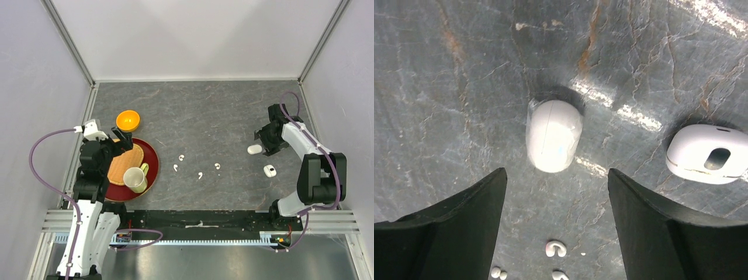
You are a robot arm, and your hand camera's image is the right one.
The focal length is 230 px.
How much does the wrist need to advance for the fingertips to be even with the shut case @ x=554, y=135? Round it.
~3 centimetres.

